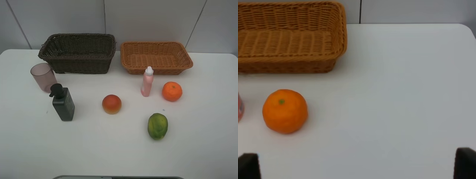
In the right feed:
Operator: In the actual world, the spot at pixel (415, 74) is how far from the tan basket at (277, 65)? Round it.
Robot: Approximately 0.27 meters.
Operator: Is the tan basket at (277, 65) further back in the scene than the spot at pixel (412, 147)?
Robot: yes
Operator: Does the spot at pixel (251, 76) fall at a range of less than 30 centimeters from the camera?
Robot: no
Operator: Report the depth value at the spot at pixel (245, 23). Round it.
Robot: About 0.61 meters.
